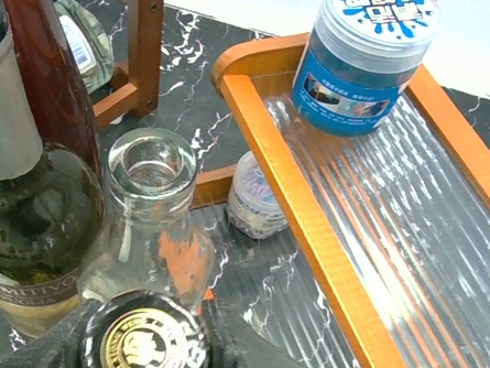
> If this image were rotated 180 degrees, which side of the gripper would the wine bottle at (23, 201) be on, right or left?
Right.
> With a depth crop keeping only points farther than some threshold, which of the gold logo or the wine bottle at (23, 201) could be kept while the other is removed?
The wine bottle.
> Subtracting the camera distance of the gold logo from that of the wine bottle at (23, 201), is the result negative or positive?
Positive.
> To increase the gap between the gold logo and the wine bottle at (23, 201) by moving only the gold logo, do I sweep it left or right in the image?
Right.
